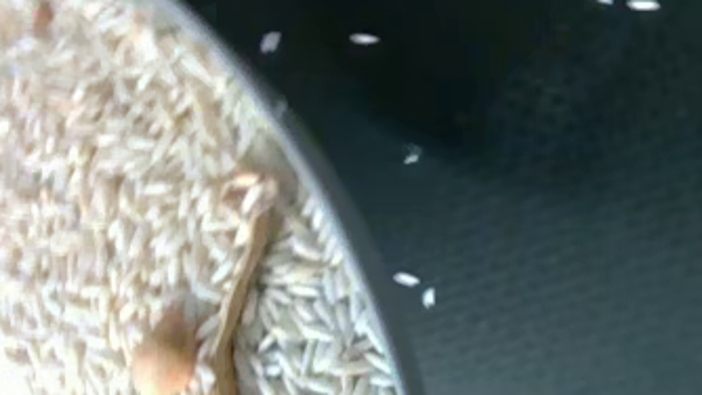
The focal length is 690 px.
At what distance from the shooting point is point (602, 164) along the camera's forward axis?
192 millimetres

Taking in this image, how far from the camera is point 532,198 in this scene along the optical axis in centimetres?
20.4

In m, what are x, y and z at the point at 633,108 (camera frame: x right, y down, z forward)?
(0.080, -0.025, 0.186)

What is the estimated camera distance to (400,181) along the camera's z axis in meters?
0.225

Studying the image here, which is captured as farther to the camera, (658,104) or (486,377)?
(486,377)

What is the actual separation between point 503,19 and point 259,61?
9.0 cm

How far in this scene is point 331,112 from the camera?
0.236 meters

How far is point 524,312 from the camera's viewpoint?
0.685ft

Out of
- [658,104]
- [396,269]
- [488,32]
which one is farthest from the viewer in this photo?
[396,269]

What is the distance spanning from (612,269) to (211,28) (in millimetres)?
164

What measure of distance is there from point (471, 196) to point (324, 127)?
0.190 feet

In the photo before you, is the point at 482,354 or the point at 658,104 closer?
the point at 658,104

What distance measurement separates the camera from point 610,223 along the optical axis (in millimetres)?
193

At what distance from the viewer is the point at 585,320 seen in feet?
0.655

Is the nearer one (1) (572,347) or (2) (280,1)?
(1) (572,347)

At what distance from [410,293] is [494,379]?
1.56 inches

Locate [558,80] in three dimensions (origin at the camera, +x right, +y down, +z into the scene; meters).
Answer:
(0.061, -0.034, 0.195)

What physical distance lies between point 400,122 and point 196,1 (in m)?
0.093

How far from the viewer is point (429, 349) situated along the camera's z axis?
0.228 meters

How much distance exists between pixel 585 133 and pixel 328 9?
95 mm

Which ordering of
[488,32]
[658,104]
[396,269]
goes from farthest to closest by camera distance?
[396,269] → [488,32] → [658,104]

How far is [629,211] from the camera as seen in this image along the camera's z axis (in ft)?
0.622

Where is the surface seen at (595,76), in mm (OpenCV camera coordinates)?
(70, -35, 190)
